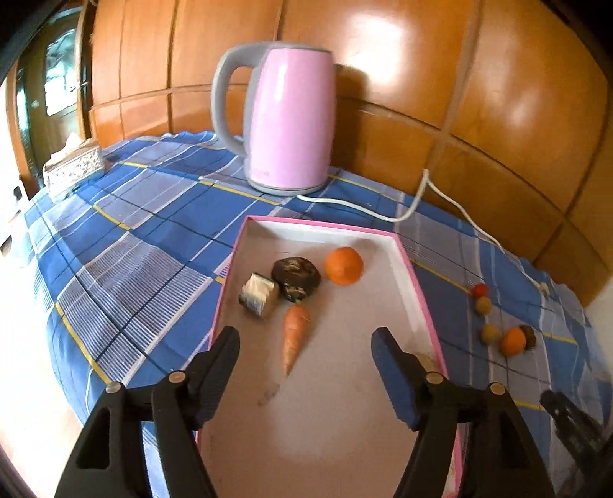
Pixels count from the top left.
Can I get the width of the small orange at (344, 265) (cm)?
around 3.9 cm
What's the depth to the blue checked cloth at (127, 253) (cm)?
around 23.7 cm
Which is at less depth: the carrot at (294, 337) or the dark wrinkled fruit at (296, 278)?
the carrot
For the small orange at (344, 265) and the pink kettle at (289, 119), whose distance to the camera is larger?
the pink kettle
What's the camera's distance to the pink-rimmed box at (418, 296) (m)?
around 0.216 m
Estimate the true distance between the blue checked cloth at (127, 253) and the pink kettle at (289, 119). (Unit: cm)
around 27.9 cm
